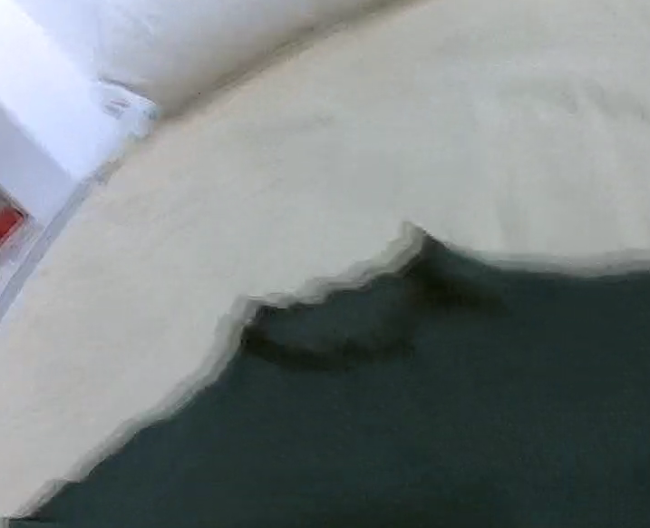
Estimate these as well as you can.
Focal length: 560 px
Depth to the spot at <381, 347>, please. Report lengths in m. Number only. 0.199
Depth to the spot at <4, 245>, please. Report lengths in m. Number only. 1.993
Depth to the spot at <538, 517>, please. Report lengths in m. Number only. 0.118
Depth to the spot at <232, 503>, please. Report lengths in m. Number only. 0.179
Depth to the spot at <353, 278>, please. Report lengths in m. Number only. 0.253
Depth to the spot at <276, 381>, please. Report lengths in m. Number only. 0.216
